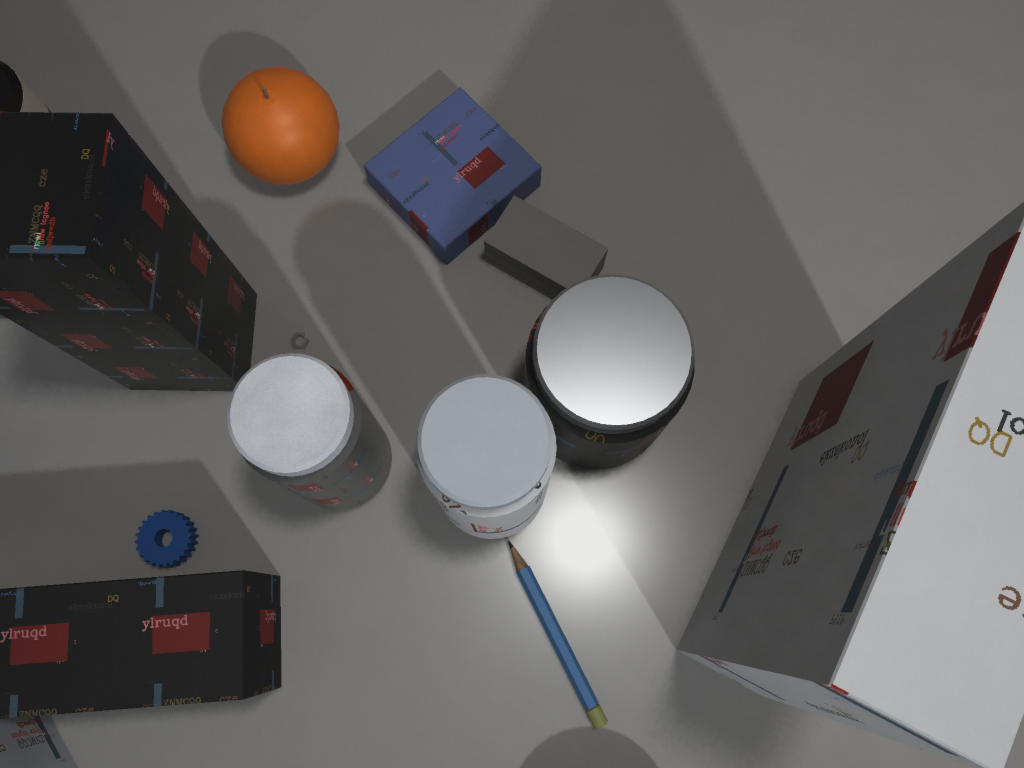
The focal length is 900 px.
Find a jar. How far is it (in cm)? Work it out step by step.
Location: (487, 454)
Edge pixels: (431, 492), (548, 415)
Size in pixels = √((548 - 431)² + (492 - 415)²) = 140 px
Real size ≈ 6.4 cm
Depth = focal length × real size / size in pixels = 900 × 6.4 / 140 = 41.1 cm
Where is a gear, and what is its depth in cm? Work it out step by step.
Location: (155, 536)
Edge pixels: (138, 539), (195, 539)
Size in pixels = 195 - 138 = 57 px
Real size ≈ 3.4 cm
Depth = focal length × real size / size in pixels = 900 × 3.4 / 57 = 53.7 cm
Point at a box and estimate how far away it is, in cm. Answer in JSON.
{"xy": [115, 259], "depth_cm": 37.5}
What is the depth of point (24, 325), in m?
0.438
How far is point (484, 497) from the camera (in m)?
0.398
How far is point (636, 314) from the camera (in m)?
0.460
